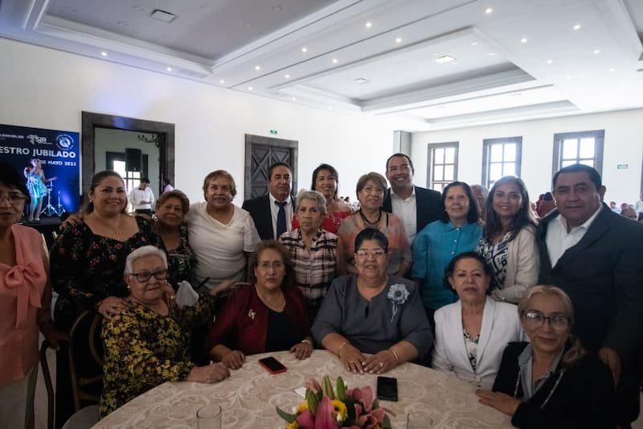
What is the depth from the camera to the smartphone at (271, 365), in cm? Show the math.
Edge pixels: (262, 357), (281, 373)
True size across the line of sight ≈ 11.2 cm
Apparent size = √((281 - 262)² + (373 - 357)²) = 25 px
Focal length ≈ 370 px
Distance = focal length × true size / apparent size = 370 × 11.2 / 25 = 165.8 cm
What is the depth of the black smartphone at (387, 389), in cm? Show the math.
Edge pixels: (387, 376), (387, 401)
True size across the line of sight ≈ 9.9 cm
Apparent size = 401 - 376 = 25 px
Distance = focal length × true size / apparent size = 370 × 9.9 / 25 = 146.5 cm
